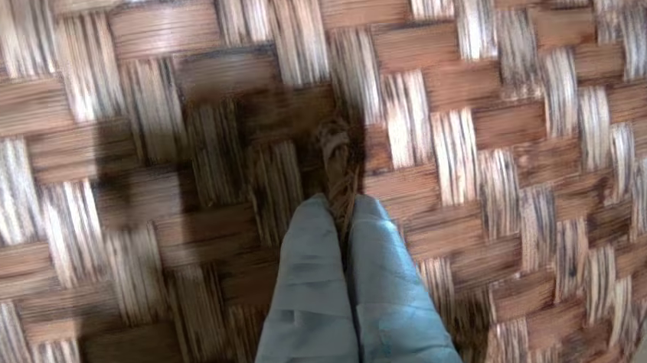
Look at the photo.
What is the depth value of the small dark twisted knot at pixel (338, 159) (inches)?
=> approximately 5.4 in
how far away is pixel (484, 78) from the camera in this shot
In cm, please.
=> approximately 14.7 cm
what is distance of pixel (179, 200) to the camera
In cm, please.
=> approximately 13.2 cm
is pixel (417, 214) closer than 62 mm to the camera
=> nope
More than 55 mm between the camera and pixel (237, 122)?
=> yep
